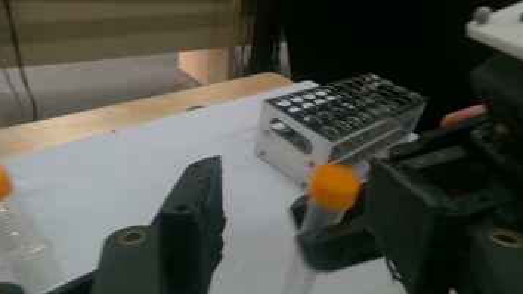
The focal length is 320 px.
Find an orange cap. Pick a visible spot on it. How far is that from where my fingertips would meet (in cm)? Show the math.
Where the fingertips would meet: at (291, 182), depth ≈ 11.2 cm
Orange cap: at (336, 182), depth ≈ 14.8 cm
Forward = object depth - fingertip depth = 14.8 - 11.2 = 3.6 cm
Right of the fingertips ≈ 2.4 cm
Down from the fingertips ≈ 0.0 cm
Total distance = √(forward² + right² + down²) = √(3.6² + 2.4² + 0.0²) = 4.3 cm
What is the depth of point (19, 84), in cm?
147.5
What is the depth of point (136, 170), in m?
0.355
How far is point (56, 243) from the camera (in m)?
0.269
